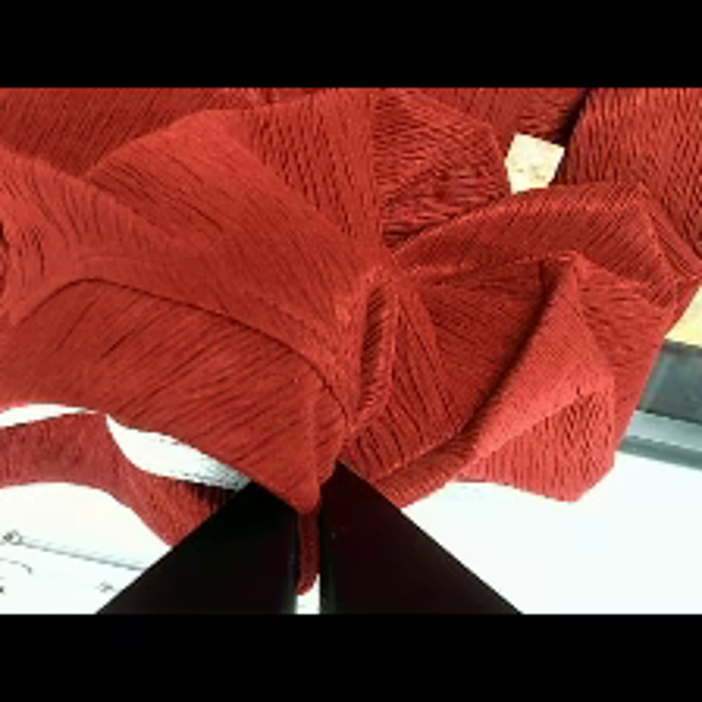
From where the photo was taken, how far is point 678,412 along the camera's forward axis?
311mm

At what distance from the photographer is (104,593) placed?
0.40 meters

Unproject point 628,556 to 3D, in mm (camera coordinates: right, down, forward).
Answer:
(159, 82, 352)

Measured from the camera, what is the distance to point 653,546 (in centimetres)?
34.7

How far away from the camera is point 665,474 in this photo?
0.33m

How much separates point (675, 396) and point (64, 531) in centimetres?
30.3

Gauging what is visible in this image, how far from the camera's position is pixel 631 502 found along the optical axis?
33.7 centimetres

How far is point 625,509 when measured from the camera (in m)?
0.34

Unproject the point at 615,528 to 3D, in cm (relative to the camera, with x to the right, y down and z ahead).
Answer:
(15.0, 6.6, 34.4)

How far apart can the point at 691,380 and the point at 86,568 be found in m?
0.31

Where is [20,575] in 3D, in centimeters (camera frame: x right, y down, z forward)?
(-15.8, 10.4, 40.1)

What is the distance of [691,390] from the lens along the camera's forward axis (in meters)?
0.31

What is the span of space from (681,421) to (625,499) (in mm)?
46

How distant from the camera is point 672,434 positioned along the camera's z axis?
1.041 feet

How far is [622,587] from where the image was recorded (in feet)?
1.18
